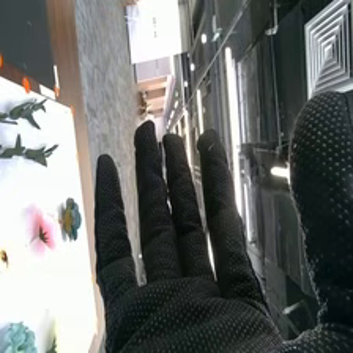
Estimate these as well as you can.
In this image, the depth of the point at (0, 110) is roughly 10.1 inches.
